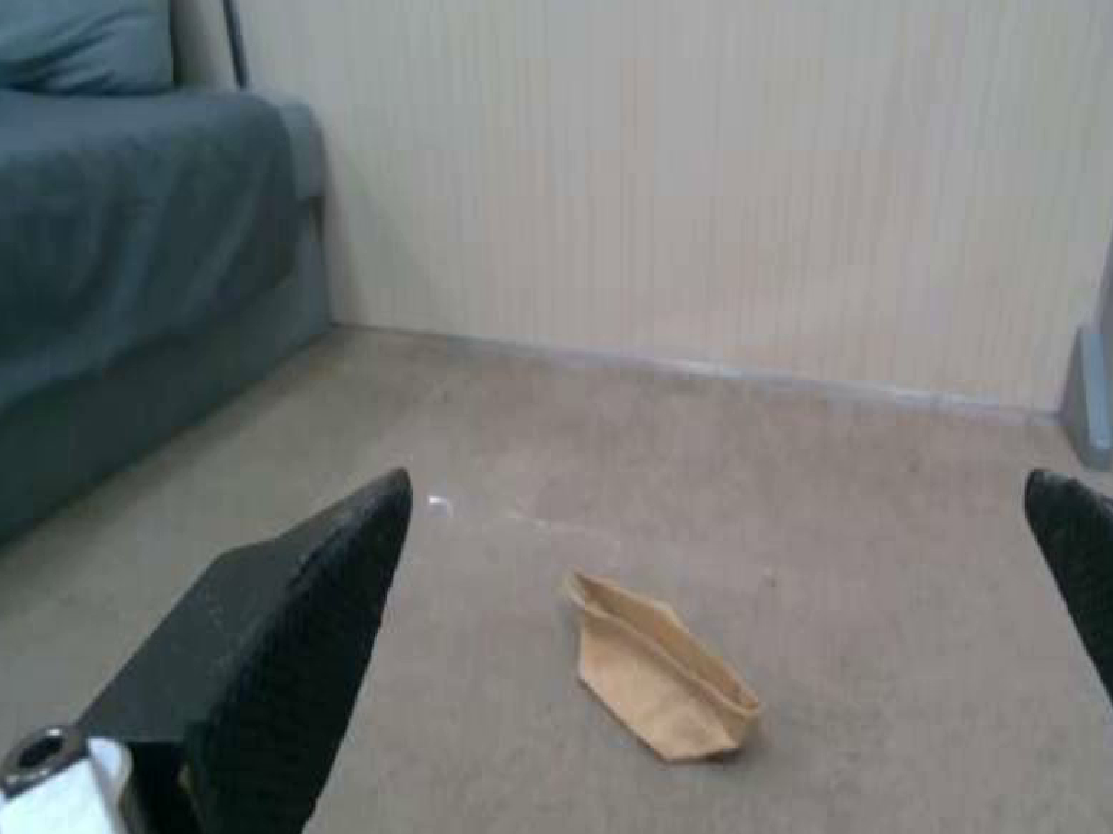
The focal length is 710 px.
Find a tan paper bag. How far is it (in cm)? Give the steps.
Pixel: (670, 689)
Edge pixels: (566, 584), (733, 751)
Apparent span = sqrt((733 - 566)**2 + (751 - 584)**2) = 236 px
True span ~ 20.5 cm
Distance from the camera = focal length * true span / apparent span = 710 * 20.5 / 236 = 61.7 cm
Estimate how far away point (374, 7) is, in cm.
104.8
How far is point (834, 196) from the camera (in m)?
1.01
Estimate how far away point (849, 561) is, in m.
0.75
